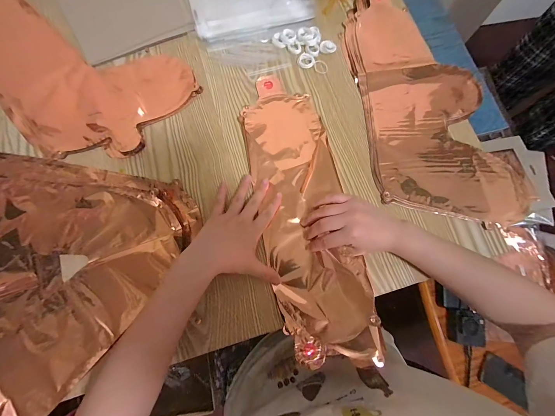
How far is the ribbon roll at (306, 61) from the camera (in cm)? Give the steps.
Endpoints: (297, 60), (315, 60)
Actual size ≈ 3.2 cm
Size in the image = 315 - 297 = 18 px
Focal length ≈ 260 px
Distance = focal length · actual size / size in the image = 260 · 3.2 / 18 = 46.2 cm
